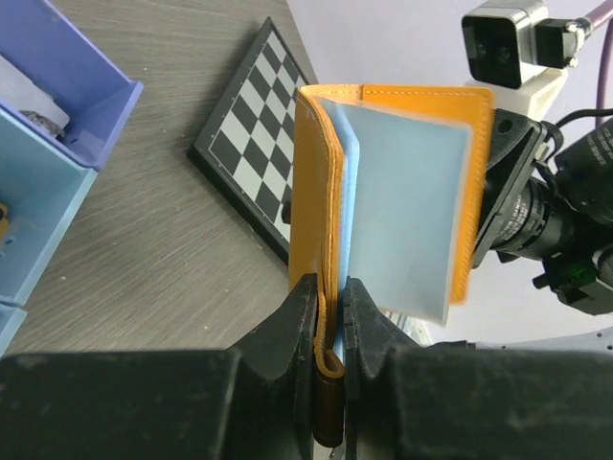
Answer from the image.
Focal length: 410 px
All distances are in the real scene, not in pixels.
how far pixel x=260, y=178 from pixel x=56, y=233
10.8 inches
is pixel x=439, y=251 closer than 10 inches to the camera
Yes
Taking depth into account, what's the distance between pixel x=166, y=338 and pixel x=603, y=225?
12.8 inches
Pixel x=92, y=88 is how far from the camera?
10.3 inches
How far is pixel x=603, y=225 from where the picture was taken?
10.7 inches
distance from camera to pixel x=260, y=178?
17.7 inches
